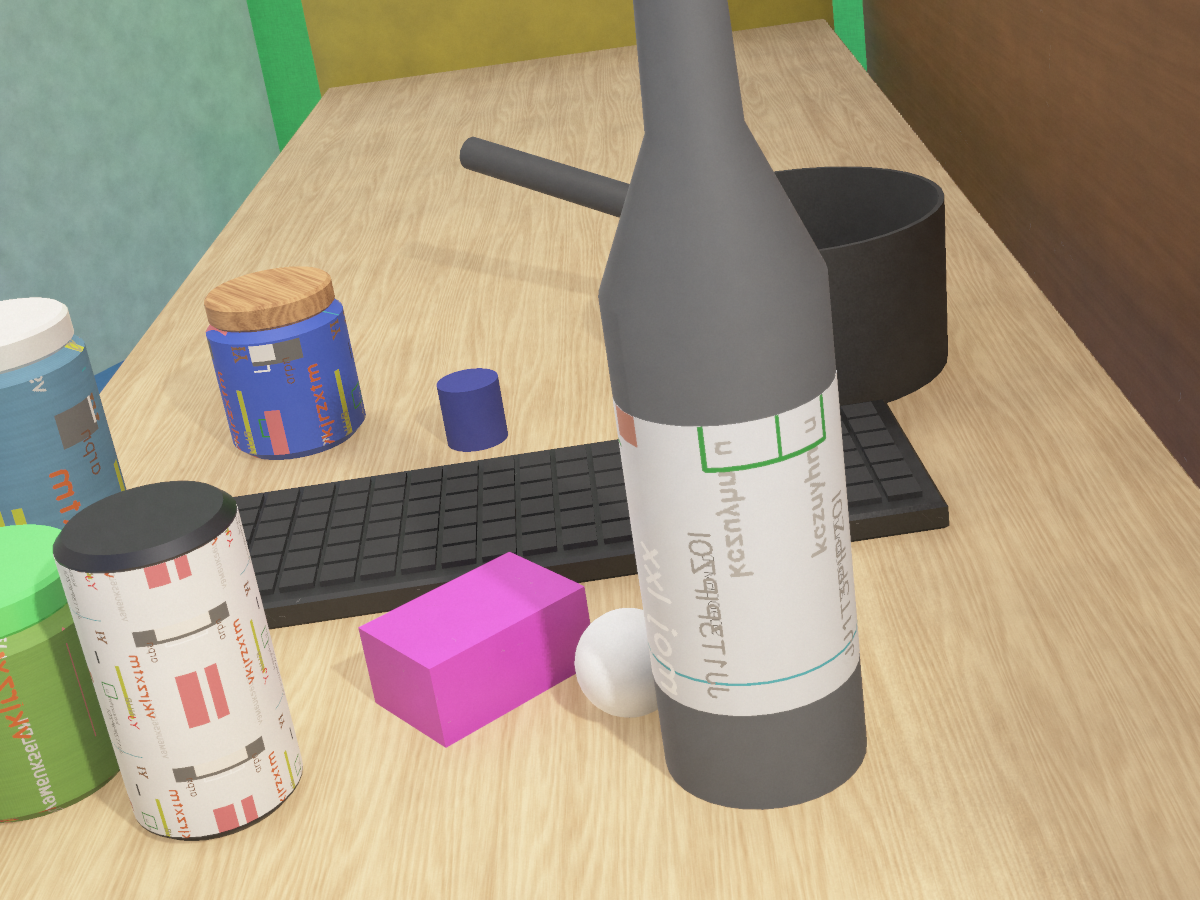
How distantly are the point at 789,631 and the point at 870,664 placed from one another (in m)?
0.12

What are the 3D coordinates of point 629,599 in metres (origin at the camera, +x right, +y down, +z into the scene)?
(0.013, 0.067, 0.722)

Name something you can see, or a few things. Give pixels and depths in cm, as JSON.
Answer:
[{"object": "ball", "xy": [617, 664], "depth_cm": 61.2}, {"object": "block", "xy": [475, 647], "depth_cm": 63.2}]

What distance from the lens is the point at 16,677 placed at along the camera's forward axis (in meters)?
0.60

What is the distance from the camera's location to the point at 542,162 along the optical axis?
101.7cm

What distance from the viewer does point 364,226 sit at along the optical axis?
137.2 centimetres

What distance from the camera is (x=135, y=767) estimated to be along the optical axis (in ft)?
1.93

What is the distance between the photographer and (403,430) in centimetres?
94.2

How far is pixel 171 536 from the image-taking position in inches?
21.99

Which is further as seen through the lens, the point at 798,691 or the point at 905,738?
the point at 905,738

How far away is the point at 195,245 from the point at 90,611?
3.83 m

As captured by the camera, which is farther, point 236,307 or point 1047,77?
point 1047,77

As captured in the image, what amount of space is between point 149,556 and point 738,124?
0.808 ft

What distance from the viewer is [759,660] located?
546 millimetres

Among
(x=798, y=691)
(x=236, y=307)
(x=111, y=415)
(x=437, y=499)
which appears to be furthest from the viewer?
(x=111, y=415)

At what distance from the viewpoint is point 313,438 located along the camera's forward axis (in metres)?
0.92

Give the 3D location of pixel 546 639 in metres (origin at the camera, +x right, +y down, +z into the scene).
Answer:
(-0.022, 0.077, 0.656)

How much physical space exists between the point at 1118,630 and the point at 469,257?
27.99 inches
